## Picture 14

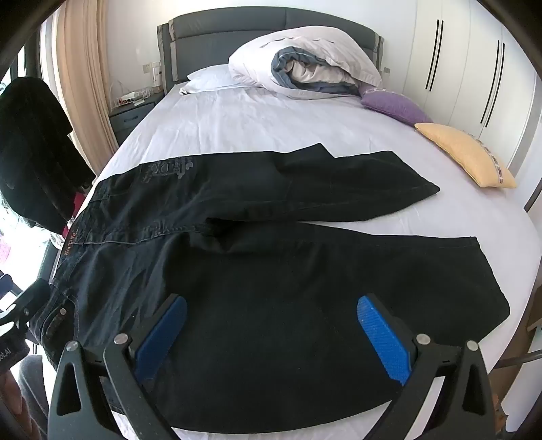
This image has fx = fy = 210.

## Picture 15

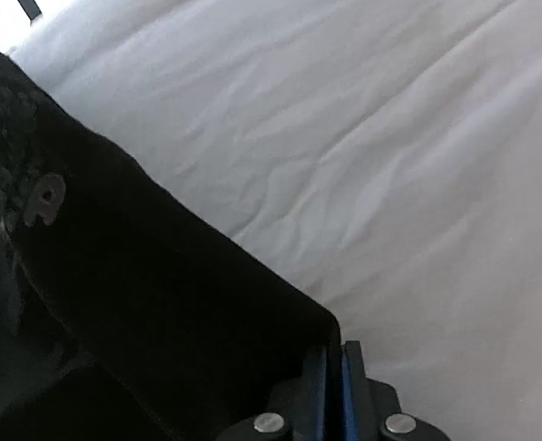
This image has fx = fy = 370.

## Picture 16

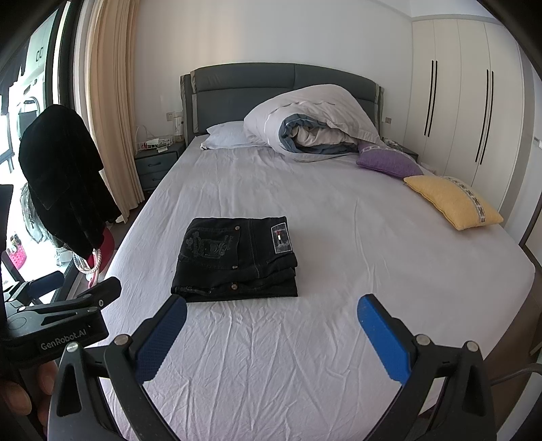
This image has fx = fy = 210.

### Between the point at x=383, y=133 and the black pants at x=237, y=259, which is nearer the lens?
black pants at x=237, y=259

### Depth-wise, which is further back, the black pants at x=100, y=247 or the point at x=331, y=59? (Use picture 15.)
point at x=331, y=59

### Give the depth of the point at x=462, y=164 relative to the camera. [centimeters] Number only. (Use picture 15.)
16.8

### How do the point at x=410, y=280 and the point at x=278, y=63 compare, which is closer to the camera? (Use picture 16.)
point at x=410, y=280

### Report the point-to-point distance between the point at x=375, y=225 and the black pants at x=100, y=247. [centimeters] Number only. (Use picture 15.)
11.1

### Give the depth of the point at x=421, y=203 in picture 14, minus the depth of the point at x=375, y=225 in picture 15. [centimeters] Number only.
15.7

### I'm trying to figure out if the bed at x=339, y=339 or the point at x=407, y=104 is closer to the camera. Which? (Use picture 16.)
bed at x=339, y=339

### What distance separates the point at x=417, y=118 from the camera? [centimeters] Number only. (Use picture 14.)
68.7

